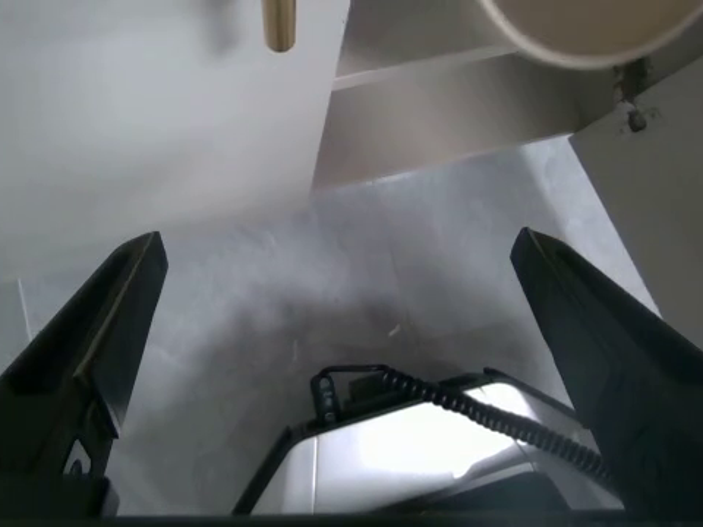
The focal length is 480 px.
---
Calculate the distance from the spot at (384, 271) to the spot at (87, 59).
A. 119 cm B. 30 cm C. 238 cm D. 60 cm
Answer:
D
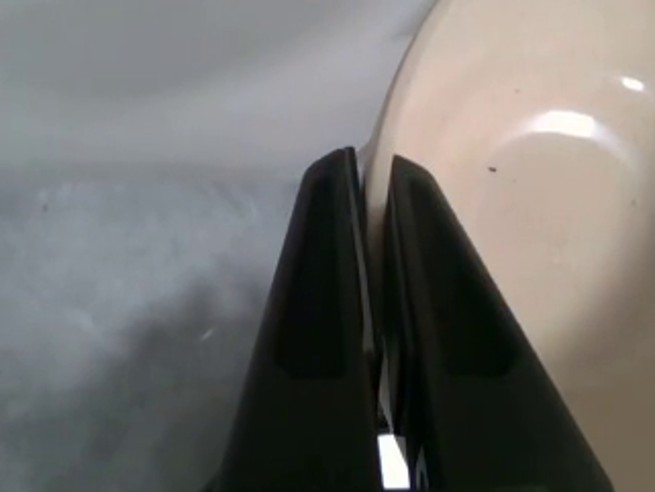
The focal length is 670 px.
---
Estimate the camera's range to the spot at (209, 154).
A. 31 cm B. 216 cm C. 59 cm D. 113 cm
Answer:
C
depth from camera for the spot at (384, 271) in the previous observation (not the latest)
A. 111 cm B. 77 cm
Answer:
B
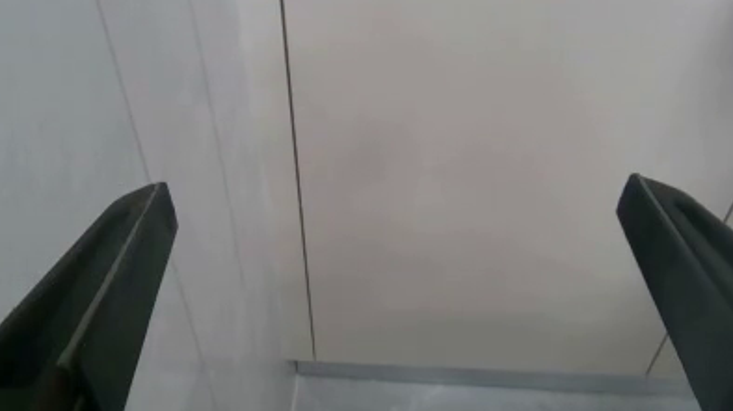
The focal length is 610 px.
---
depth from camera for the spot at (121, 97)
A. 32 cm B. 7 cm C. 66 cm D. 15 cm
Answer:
A
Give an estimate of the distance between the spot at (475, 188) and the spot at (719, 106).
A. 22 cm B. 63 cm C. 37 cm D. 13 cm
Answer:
A
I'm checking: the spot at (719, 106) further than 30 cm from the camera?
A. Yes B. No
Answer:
A
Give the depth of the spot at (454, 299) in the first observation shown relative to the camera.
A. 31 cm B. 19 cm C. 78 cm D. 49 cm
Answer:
C
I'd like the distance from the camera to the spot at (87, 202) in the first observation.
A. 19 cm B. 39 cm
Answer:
B
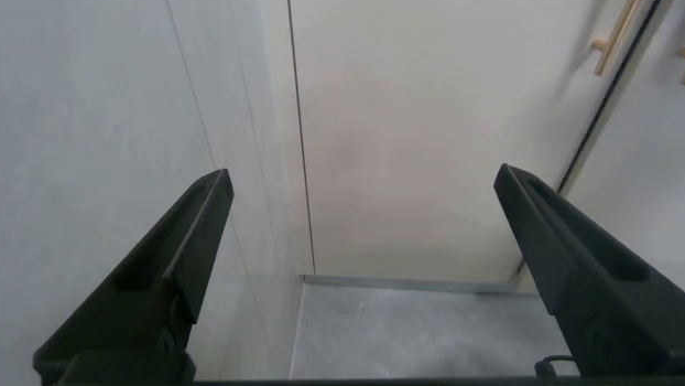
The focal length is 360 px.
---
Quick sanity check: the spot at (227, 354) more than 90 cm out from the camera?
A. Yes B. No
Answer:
B
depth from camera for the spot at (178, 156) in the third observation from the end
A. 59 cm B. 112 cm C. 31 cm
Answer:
A
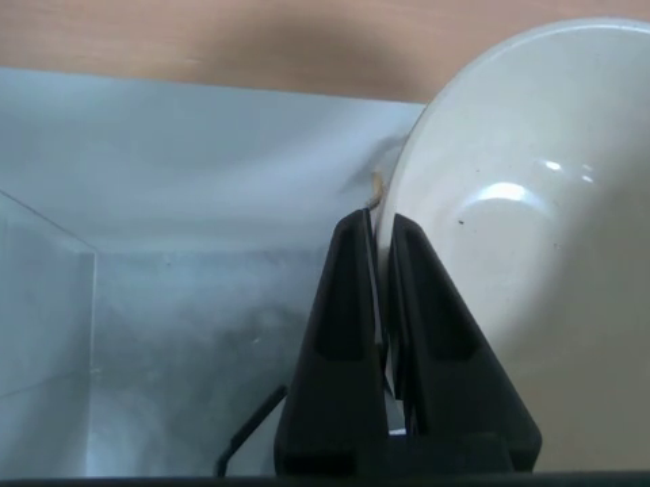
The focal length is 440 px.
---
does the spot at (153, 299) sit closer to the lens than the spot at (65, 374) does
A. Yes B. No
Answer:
B
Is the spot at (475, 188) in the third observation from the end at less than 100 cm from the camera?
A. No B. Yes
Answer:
B
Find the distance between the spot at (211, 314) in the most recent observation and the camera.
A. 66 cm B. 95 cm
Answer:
B
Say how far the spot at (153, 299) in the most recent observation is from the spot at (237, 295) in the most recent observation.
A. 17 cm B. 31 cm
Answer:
A
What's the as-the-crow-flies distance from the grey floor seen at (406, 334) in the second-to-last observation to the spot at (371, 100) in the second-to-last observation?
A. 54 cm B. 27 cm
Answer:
A
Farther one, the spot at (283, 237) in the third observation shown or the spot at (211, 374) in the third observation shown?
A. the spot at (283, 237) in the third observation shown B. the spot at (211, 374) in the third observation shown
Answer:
A
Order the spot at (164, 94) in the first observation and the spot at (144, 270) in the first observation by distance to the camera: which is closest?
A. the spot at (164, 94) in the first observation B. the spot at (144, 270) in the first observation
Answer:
B
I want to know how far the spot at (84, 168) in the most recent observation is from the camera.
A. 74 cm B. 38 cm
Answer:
B
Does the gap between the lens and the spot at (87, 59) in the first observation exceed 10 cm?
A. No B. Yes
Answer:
B
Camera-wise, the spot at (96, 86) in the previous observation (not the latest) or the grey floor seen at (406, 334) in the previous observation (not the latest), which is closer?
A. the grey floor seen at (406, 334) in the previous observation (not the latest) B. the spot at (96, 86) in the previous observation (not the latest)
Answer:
B
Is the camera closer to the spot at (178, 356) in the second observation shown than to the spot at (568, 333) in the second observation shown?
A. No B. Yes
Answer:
A
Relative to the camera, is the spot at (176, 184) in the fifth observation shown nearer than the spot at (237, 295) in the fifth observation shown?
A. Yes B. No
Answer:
A
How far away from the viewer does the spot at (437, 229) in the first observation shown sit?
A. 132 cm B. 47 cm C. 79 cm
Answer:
C
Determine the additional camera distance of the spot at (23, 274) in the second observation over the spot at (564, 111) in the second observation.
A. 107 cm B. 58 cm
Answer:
B
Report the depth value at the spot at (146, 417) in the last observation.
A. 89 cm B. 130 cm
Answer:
A
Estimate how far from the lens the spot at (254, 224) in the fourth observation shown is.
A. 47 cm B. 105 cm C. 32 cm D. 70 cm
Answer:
A
